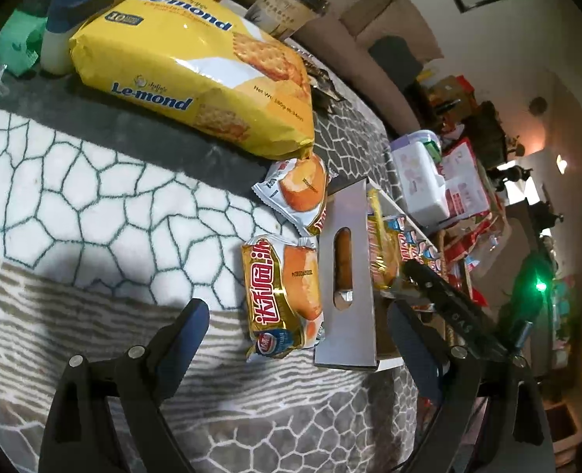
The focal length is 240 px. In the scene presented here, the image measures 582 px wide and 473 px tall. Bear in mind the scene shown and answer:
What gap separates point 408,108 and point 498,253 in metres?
1.067

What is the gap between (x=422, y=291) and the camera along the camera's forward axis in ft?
0.693

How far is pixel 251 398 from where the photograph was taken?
14.7 cm

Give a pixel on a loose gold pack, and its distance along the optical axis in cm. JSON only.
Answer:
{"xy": [283, 294], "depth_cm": 15.8}

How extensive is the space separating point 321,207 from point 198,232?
0.358 ft

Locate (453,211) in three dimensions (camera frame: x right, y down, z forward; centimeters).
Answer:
(37.3, -5.8, 46.2)

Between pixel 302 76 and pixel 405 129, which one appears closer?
pixel 302 76

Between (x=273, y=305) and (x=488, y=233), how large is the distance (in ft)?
1.958

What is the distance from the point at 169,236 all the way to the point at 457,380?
0.167 meters

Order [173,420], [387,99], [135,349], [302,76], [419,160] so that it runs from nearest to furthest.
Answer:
[135,349] → [173,420] → [302,76] → [419,160] → [387,99]

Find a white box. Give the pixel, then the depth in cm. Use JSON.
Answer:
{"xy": [348, 203], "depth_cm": 23.2}

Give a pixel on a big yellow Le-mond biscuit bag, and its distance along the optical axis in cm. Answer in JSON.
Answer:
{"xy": [189, 62], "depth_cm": 11.4}

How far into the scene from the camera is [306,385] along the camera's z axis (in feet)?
0.606

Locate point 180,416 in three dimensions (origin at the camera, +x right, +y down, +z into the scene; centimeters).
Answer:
(-7.1, 11.3, 10.9)

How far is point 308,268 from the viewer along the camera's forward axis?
0.175 meters

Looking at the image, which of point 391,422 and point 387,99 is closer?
point 391,422

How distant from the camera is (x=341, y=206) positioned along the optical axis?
9.35 inches

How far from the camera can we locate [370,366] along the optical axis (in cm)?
15.5

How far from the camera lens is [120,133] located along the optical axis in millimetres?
130

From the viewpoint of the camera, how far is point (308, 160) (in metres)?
0.211
